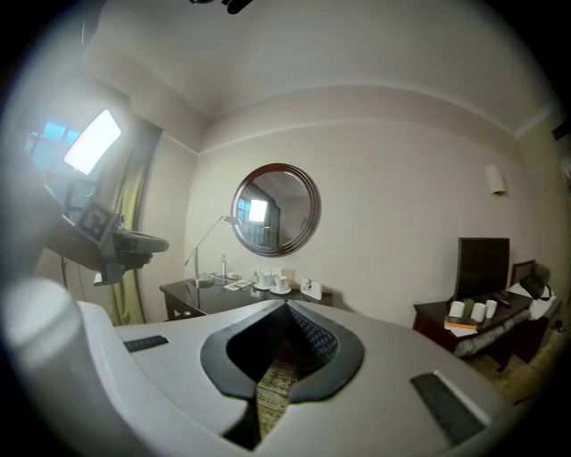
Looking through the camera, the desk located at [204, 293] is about 77.3 centimetres away.
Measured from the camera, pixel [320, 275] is 93.9 centimetres away.
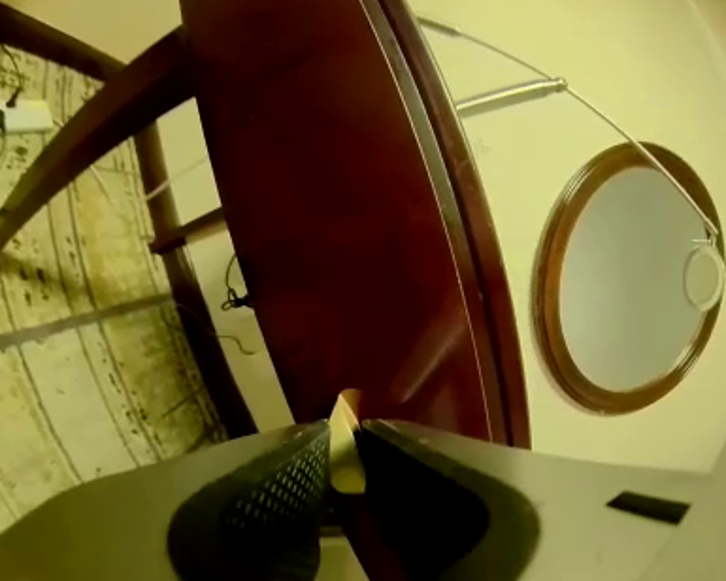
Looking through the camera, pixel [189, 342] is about 81.8 centimetres away.
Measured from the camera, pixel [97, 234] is 56.1 centimetres away.
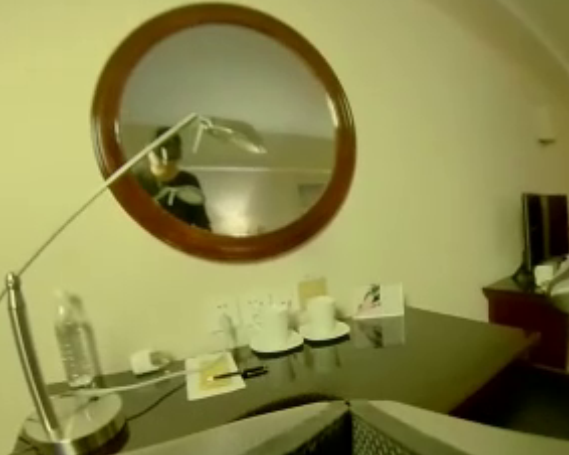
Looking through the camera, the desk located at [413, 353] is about 63.1 centimetres away.
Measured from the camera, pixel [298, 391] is 54.3 centimetres away.
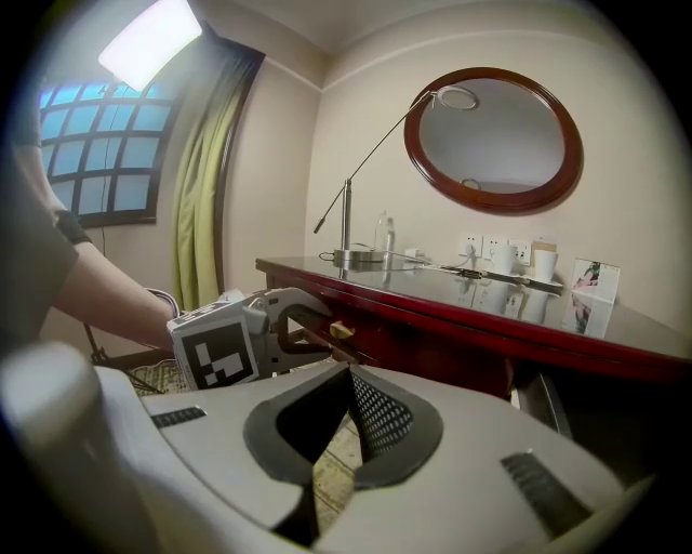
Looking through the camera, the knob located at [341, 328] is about 25.2 centimetres away.
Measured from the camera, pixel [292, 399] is 6.6 centimetres away.
